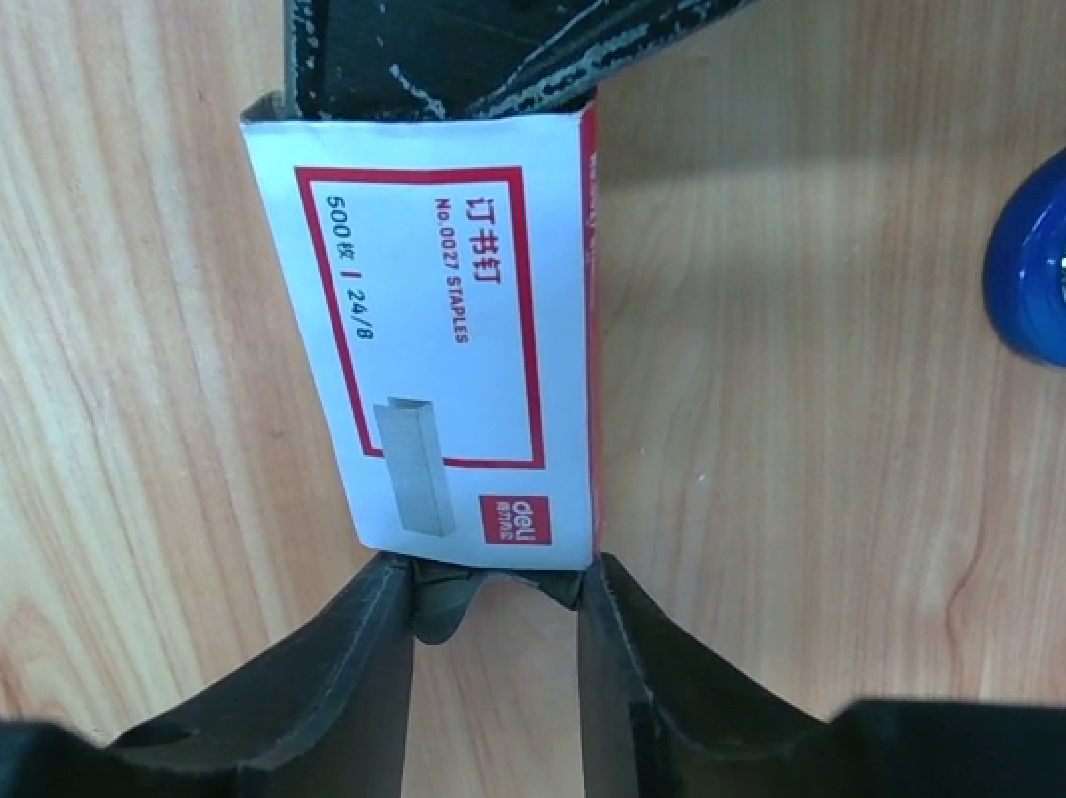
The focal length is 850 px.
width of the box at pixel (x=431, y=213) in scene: 3.8 cm
